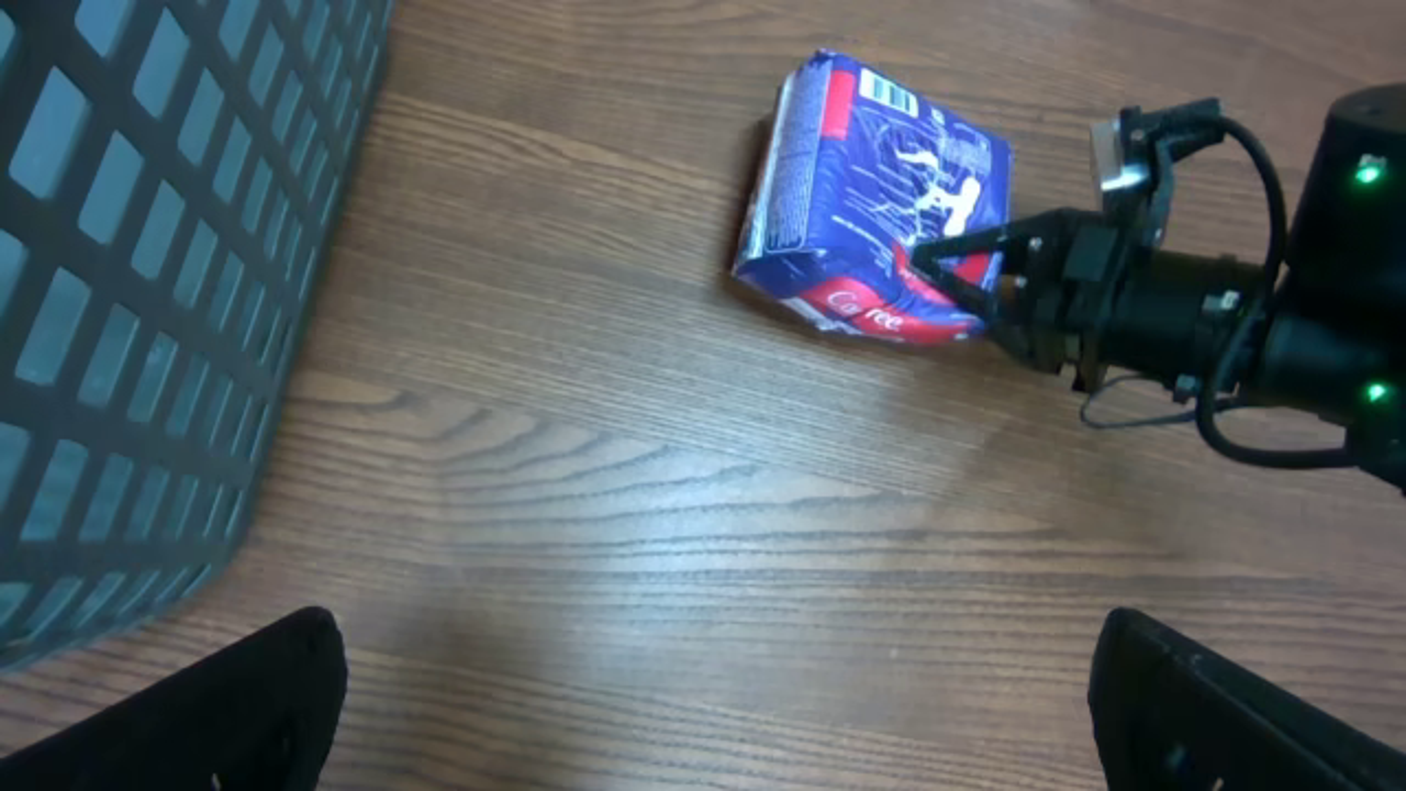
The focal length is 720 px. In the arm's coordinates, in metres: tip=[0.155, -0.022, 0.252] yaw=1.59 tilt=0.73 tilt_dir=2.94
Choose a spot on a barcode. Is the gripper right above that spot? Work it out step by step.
Barcode: pixel (882, 88)
Where the gripper would land: (597, 596)
Gap right in the picture ≈ 0.130 m
Gap up in the picture ≈ 0.257 m
Picture right, in the arm's axes = (cos(yaw), sin(yaw)) = (cos(1.59), sin(1.59)) = (-0.019, 1.000)
Picture up, in the arm's axes = (-sin(yaw), cos(yaw)) = (-1.000, -0.019)
Move = gap right · picture right + gap up · picture up = 0.130 · (-0.019, 1.000) + 0.257 · (-1.000, -0.019) = (-0.259, 0.125) m
Goal = tip + move = (0.155, -0.022) + (-0.259, 0.125) = (-0.104, 0.103) m
Length of the move = √((-0.259)² + 0.125²) = 0.288 m
Lined up (within 0.02 m)? 0.288 ≥ 0.02, so no
